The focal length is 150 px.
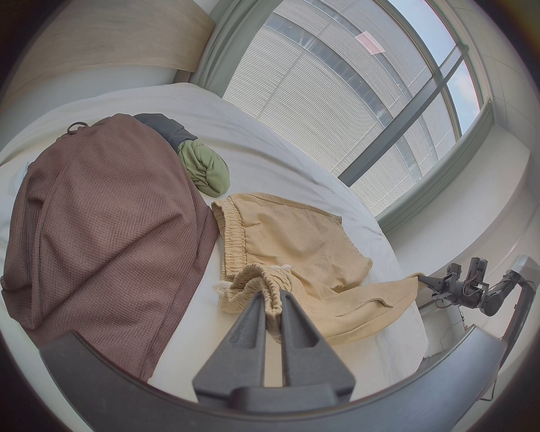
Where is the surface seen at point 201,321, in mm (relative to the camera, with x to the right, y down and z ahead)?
(-77, 118, 132)

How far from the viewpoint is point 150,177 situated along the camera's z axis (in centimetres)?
14.7

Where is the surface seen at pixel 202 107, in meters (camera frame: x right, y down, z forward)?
(-0.293, -0.473, 0.507)

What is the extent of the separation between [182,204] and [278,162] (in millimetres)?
432

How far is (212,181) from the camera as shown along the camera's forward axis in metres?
0.247

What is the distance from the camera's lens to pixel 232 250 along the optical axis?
189 millimetres

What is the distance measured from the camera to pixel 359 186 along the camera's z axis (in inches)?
54.15

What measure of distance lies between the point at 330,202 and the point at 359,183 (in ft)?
3.380

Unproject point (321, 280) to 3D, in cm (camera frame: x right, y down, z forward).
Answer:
(9.1, 11.4, 23.7)

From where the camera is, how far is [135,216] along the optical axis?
0.374 feet

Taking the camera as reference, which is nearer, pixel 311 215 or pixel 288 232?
pixel 288 232

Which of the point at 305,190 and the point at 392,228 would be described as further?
the point at 392,228

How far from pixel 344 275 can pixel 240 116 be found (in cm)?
88.3

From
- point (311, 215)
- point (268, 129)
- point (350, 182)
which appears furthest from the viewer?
point (350, 182)

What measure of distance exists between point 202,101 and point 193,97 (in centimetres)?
5.2

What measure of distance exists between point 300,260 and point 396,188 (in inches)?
74.42

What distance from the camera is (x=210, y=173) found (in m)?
0.242

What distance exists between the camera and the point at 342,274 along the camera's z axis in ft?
0.919

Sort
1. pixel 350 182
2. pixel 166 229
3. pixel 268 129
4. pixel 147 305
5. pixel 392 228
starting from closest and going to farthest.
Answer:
pixel 147 305 < pixel 166 229 < pixel 268 129 < pixel 350 182 < pixel 392 228

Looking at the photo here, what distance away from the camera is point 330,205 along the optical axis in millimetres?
590

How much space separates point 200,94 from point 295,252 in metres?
0.973

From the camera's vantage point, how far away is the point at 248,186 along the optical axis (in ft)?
1.100

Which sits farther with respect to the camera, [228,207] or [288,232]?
[288,232]
